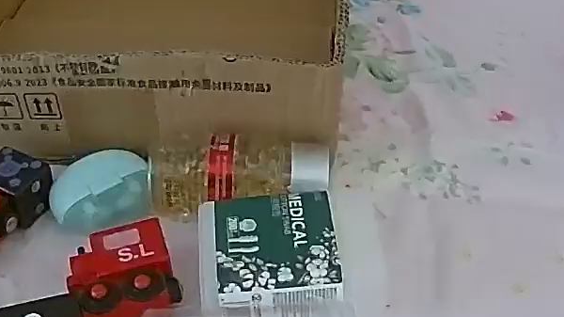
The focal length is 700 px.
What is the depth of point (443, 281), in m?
0.353
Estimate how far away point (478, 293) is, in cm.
34.9
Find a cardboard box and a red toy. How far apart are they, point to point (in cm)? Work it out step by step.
Cardboard box: pixel (119, 18), depth ~ 48.7 cm
Red toy: pixel (125, 277), depth ~ 32.2 cm
Offset across the image ~ 18.3 cm
Depth offset = 48.7 - 32.2 = 16.5 cm
Distance = sqrt(offset across the image**2 + depth offset**2) = sqrt(18.3**2 + 16.5**2) = 24.6 cm
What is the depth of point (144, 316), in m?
0.317
